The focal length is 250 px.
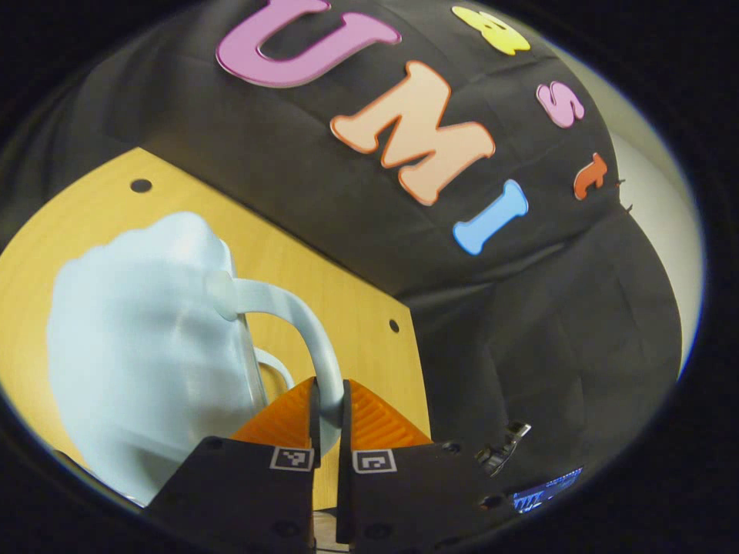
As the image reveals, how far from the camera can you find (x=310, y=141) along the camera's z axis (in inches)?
17.00

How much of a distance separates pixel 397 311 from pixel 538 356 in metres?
0.679

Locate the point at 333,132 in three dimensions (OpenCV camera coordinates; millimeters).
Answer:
(-62, -338, 423)

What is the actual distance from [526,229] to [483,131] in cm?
42.5

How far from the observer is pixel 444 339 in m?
0.930

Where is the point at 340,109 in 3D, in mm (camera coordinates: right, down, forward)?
(-42, -377, 380)

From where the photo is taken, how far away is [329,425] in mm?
108

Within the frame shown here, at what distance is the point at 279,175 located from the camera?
0.491 metres

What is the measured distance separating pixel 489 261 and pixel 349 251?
0.499 m

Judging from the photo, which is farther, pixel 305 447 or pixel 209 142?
pixel 209 142

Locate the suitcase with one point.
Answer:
[144,354]

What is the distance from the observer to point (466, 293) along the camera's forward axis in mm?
964

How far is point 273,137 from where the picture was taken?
0.411 meters

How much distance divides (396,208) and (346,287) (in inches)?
11.60

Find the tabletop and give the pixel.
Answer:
(75, 223)

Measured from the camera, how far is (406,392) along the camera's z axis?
638mm

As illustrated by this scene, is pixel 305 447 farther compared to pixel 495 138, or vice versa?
pixel 495 138

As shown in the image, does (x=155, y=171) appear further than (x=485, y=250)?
No

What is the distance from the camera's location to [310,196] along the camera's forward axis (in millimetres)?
546
